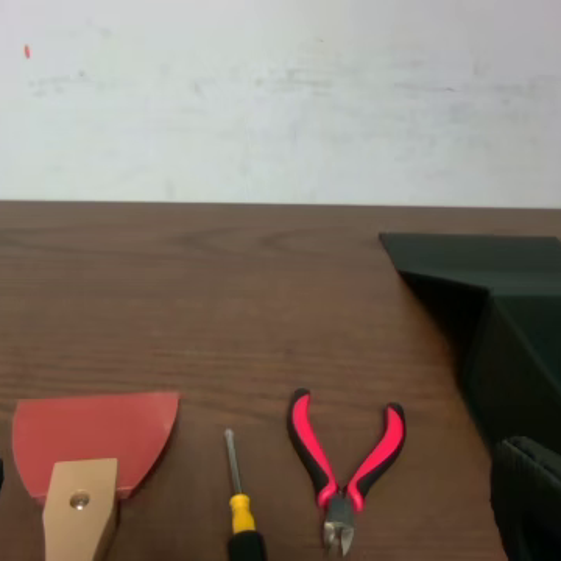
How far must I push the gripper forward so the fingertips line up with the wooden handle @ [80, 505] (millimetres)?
109 millimetres
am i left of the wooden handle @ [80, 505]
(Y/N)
N
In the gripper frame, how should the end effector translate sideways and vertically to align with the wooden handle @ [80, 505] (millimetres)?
left 85 millimetres, down 143 millimetres
